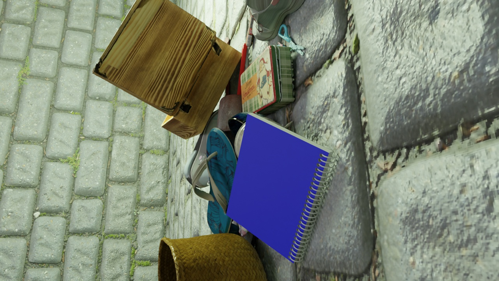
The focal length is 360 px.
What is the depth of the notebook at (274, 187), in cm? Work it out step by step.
Edges: (295, 132), (257, 237)
True span across the view ≈ 18.8 cm
Span in the image = √((295 − 257)² + (237 − 132)²) = 112 px
Distance = focal length × true span / span in the image = 360 × 18.8 / 112 = 60.4 cm
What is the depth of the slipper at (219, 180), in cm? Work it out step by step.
Edges: (221, 130), (211, 231)
True span across the view ≈ 23.2 cm
Span in the image = √((221 − 211)² + (231 − 130)²) = 101 px
Distance = focal length × true span / span in the image = 360 × 23.2 / 101 = 82.7 cm
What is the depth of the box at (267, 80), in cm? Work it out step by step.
Edges: (268, 46), (268, 114)
True span across the view ≈ 14.6 cm
Span in the image = 114 − 46 = 68 px
Distance = focal length × true span / span in the image = 360 × 14.6 / 68 = 77.3 cm
